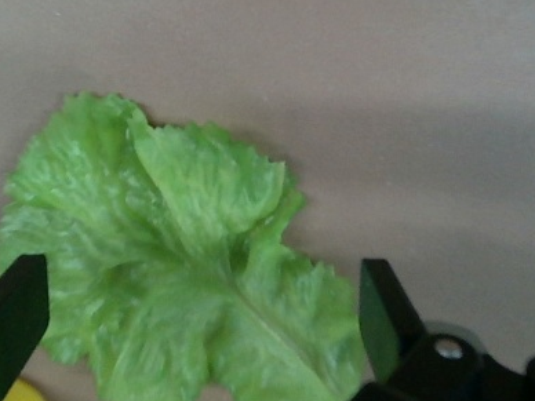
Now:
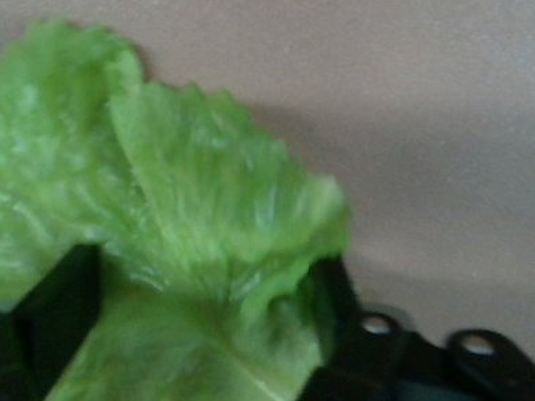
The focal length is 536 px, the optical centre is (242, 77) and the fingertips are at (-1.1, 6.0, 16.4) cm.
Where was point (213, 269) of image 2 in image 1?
[220, 245]
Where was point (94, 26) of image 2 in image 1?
[111, 93]
